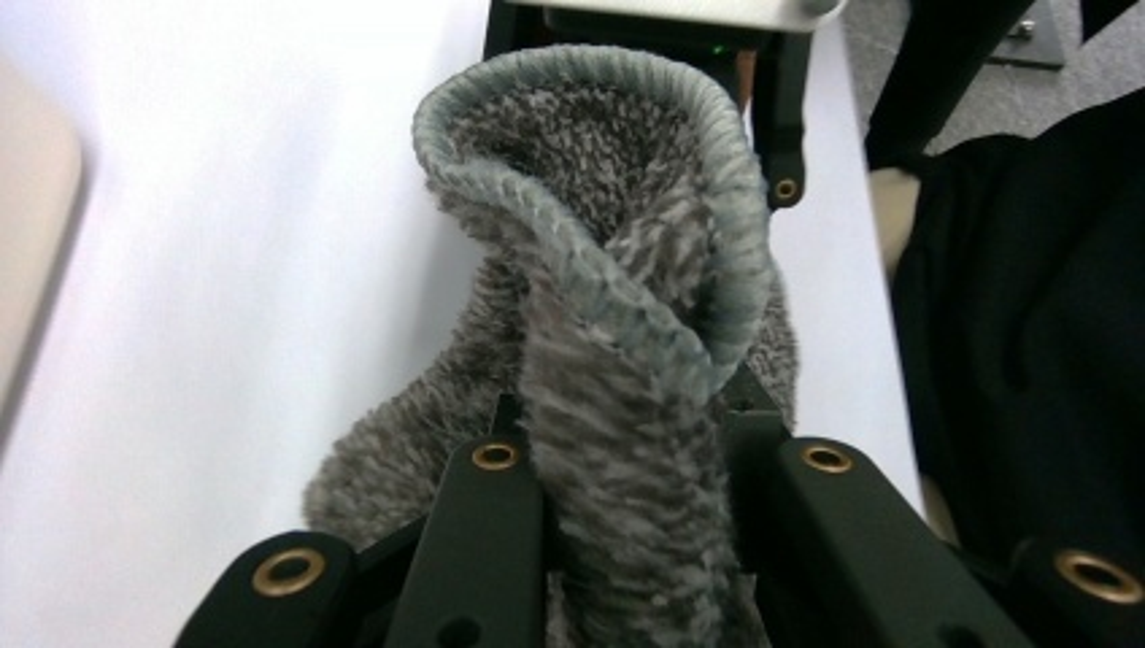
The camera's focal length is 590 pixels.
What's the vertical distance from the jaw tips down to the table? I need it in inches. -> 4.0 in
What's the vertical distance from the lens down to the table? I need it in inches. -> 8.3 in
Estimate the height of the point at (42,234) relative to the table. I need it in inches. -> 0.7 in
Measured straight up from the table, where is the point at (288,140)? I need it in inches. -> 0.0 in
